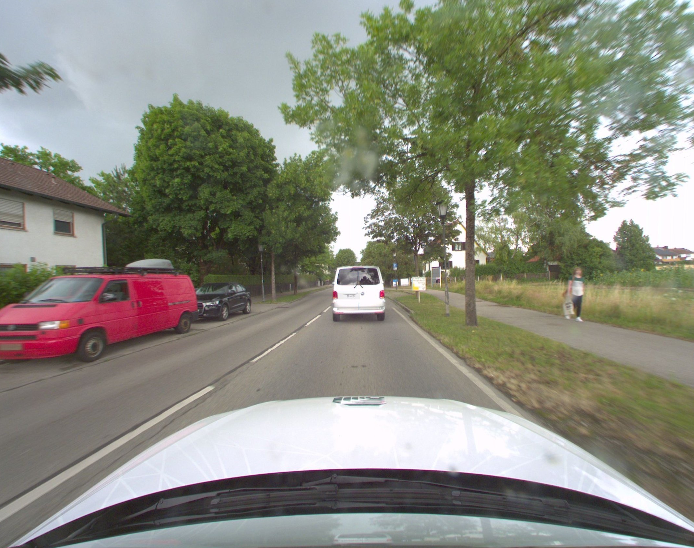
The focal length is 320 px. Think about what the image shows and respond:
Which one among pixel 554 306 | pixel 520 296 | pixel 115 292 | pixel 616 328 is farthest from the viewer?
pixel 520 296

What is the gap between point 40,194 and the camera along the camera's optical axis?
14526mm

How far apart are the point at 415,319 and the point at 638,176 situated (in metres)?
6.92

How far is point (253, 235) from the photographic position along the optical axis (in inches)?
820

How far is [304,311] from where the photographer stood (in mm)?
15605

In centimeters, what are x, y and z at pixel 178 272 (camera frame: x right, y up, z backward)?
(-531, 4, -1015)

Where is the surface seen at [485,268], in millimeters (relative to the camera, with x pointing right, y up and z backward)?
(17648, 671, -40017)

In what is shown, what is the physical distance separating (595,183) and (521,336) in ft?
12.0

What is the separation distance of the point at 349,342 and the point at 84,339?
5609 millimetres

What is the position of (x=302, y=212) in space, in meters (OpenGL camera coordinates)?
(-2.97, 4.09, -21.42)

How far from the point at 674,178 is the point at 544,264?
126ft

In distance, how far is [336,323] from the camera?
10601mm

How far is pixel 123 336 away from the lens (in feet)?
25.4

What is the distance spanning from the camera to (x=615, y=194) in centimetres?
737

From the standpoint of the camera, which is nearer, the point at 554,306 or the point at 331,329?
the point at 331,329

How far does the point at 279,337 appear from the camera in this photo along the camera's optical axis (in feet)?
27.6

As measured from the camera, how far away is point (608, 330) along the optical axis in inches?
322

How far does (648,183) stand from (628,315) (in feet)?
14.9

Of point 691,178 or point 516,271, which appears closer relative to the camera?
point 691,178

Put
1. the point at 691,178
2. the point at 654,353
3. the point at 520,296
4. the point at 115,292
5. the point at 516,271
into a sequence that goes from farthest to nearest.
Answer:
the point at 516,271 → the point at 520,296 → the point at 115,292 → the point at 691,178 → the point at 654,353

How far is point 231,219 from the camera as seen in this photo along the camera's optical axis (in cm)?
2055

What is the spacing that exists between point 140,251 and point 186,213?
5.98 metres

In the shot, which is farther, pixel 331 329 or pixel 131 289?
pixel 331 329
